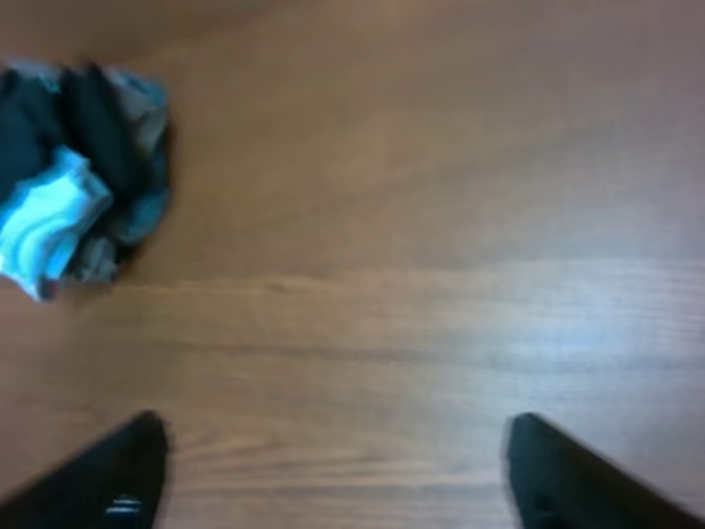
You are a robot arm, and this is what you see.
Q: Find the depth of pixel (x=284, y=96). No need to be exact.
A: 57 centimetres
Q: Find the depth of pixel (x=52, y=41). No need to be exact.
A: 70 centimetres
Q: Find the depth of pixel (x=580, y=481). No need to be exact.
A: 7 centimetres
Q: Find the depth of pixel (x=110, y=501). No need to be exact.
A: 7 centimetres
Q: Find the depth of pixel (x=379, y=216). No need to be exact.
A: 47 centimetres
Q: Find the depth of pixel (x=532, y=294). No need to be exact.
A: 39 centimetres
